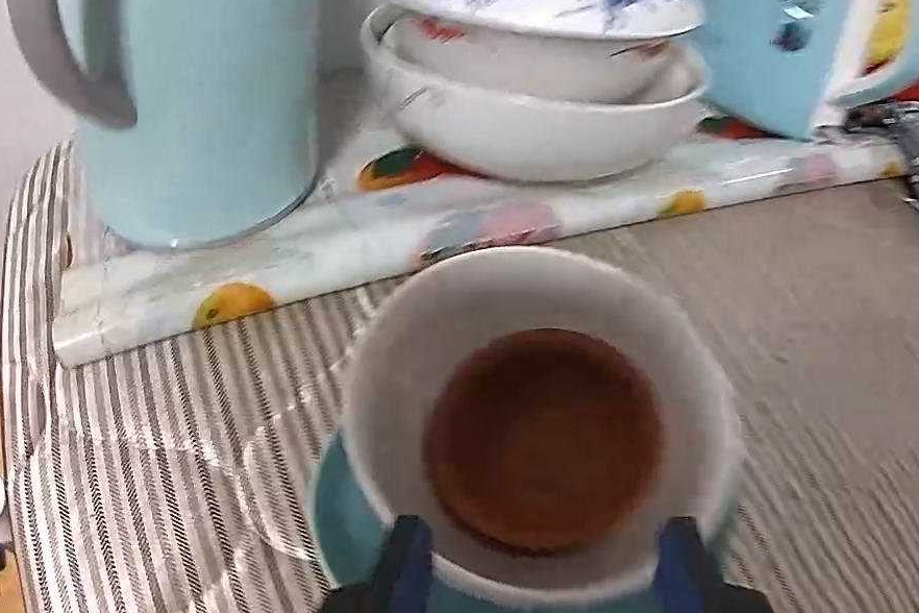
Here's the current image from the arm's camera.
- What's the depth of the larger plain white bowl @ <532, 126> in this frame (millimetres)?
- 276 mm
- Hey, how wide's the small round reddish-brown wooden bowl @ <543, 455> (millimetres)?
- 71 mm
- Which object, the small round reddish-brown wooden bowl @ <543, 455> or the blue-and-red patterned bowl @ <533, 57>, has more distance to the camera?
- the blue-and-red patterned bowl
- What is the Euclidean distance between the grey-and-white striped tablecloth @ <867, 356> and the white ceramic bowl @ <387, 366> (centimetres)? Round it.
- 29 cm
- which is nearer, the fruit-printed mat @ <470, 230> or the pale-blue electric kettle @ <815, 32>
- the fruit-printed mat
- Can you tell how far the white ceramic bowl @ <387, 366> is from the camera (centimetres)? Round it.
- 19 cm
